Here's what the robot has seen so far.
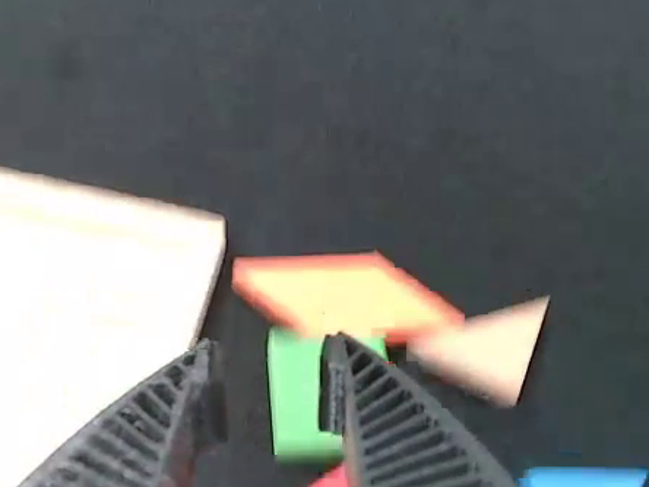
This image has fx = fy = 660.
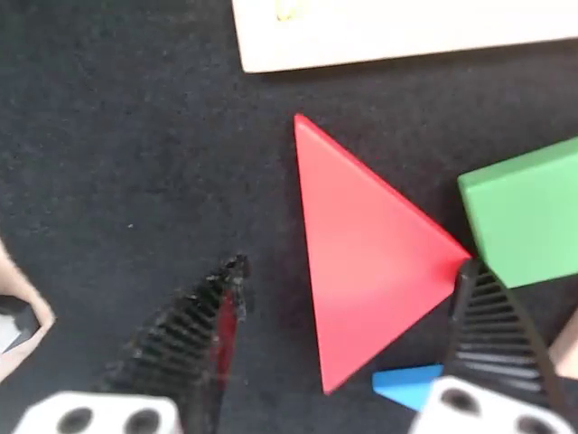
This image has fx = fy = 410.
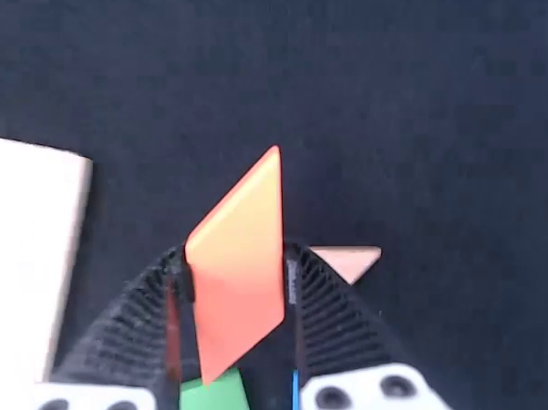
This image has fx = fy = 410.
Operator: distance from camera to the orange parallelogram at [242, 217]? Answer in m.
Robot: 0.122
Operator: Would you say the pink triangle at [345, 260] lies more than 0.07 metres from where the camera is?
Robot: Yep.
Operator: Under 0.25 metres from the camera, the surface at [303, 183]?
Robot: Yep.
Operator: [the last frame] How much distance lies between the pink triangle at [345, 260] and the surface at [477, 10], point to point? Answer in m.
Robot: 0.124
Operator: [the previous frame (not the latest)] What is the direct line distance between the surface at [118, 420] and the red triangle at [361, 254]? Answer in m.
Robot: 0.073
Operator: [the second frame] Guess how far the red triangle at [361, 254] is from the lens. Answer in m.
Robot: 0.118
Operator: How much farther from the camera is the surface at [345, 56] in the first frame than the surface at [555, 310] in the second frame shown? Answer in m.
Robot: 0.152
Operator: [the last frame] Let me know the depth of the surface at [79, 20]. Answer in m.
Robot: 0.160
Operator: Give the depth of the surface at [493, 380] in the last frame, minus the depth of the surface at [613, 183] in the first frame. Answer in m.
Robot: -0.075
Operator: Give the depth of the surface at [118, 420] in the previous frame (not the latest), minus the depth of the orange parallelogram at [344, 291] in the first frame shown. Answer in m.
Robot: -0.141
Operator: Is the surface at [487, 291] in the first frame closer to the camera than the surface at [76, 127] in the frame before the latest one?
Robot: Nope.
